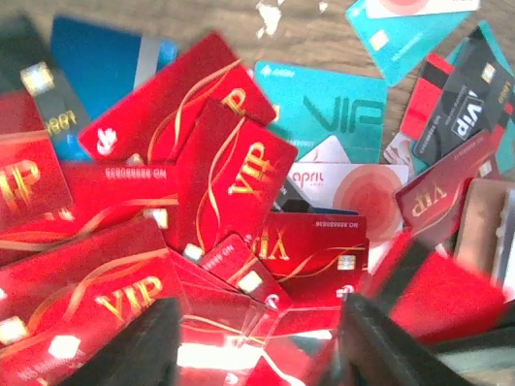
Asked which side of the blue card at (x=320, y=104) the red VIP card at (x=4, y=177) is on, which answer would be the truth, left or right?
left
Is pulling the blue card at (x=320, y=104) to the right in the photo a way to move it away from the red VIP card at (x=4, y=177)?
yes
